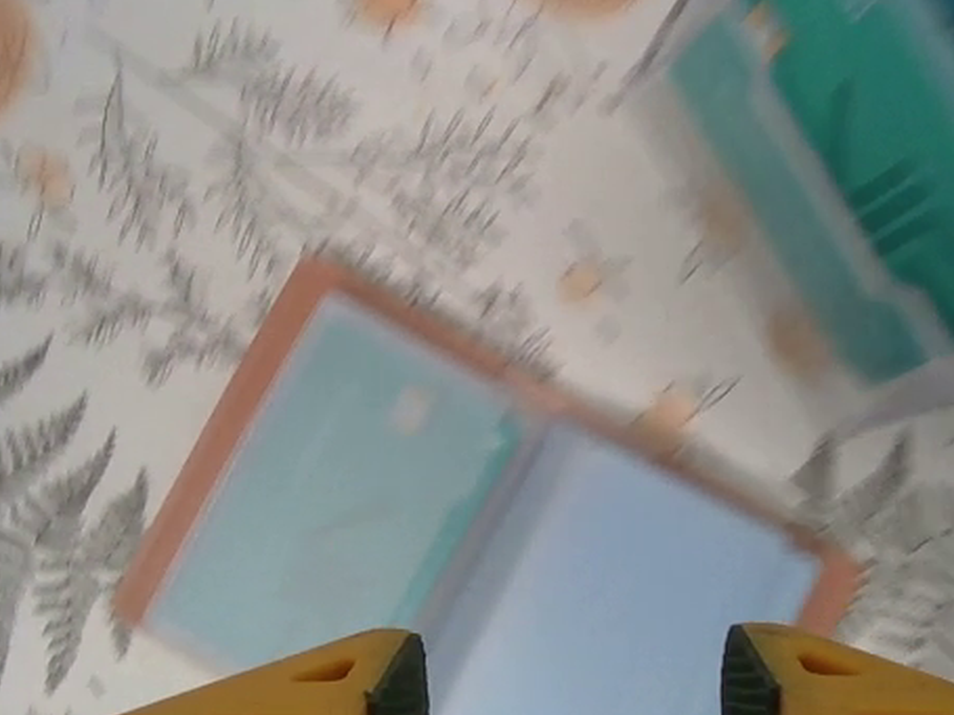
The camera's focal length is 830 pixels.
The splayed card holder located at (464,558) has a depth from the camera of 20.6 centimetres.
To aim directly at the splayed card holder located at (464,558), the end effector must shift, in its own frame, down.
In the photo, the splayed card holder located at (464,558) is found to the left of the gripper.
